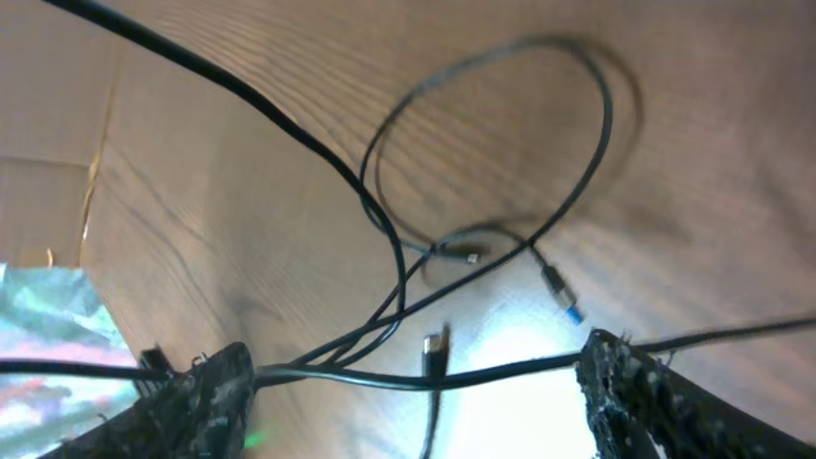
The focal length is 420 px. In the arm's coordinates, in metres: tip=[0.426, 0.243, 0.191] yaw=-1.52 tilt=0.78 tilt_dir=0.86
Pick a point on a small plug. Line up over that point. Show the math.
Small plug: at (562, 292)
Going straight down, the gripper lands at: (590, 305)
Offset right in the picture ≈ -0.017 m
Offset up in the picture ≈ 0.007 m
Picture right, in the arm's axes = (cos(yaw), sin(yaw)) = (cos(-1.52), sin(-1.52)) = (0.051, -0.999)
Picture up, in the arm's axes = (-sin(yaw), cos(yaw)) = (0.999, 0.051)
Move = offset right × picture right + offset up × picture up = -0.017 × (0.051, -0.999) + 0.007 × (0.999, 0.051) = (0.006, 0.017) m
New position = tip + move = (0.426, 0.243) + (0.006, 0.017) = (0.432, 0.260) m
Distance to move = √(0.006² + 0.017²) = 0.018 m
Lined up before moving (within 0.02 m)? 0.018 < 0.02, so yes
